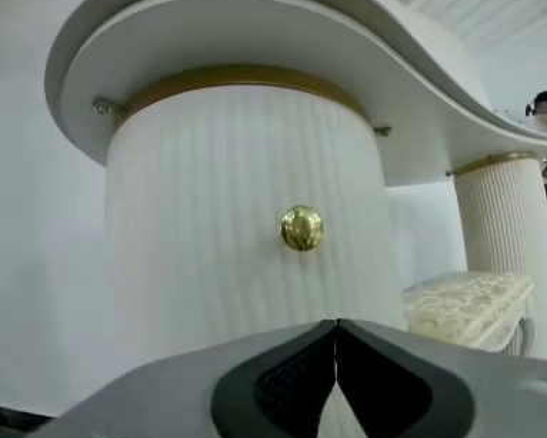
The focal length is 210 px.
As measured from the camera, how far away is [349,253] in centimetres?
15.6

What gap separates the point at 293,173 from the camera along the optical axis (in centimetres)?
14.8

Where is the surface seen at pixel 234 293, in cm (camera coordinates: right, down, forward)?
(-2.4, 4.5, 13.2)

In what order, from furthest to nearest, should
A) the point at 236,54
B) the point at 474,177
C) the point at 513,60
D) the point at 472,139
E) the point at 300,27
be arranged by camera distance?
1. the point at 513,60
2. the point at 474,177
3. the point at 472,139
4. the point at 236,54
5. the point at 300,27

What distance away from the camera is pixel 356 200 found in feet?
0.553

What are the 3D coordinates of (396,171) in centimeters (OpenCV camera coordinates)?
(32.5, -13.1, 50.8)

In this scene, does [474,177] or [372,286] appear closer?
[372,286]

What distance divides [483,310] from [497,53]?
3.454 m

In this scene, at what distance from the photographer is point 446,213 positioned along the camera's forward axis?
84.6cm

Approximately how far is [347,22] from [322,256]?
17.6 cm

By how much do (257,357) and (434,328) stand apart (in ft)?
1.029

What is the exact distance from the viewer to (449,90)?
187mm

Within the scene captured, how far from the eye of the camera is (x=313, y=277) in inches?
5.56

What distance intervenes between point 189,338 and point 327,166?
0.154 m

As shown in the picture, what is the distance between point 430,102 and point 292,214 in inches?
9.31

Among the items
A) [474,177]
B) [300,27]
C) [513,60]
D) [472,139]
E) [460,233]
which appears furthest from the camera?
[513,60]

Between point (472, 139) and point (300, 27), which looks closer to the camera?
point (300, 27)

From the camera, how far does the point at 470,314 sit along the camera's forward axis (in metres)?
0.225

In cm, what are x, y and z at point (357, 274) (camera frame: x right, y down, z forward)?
(6.4, 4.5, 15.7)

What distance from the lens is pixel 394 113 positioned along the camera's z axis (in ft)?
0.761

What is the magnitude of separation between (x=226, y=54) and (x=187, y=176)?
0.337 feet

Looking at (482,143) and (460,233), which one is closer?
(482,143)

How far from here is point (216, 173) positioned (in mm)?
141
